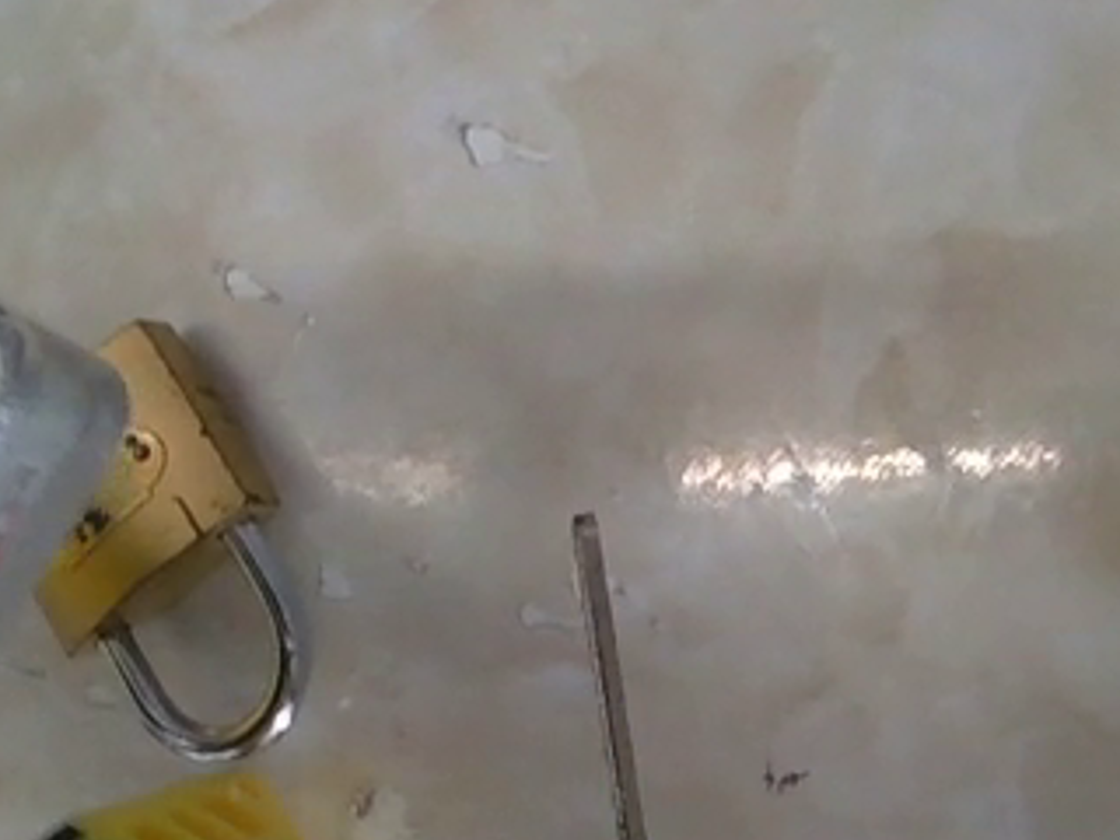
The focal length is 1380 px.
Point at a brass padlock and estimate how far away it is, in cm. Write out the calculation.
Pixel: (183, 495)
Opposite edges: (120, 329), (193, 757)
Apparent size = sqrt((193 - 120)^2 + (757 - 329)^2) = 434 px
Real size ≈ 7.6 cm
Depth = focal length * real size / apparent size = 1380 * 7.6 / 434 = 24.2 cm
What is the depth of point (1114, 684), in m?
0.196
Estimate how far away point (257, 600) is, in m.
0.242
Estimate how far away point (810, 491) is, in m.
0.209
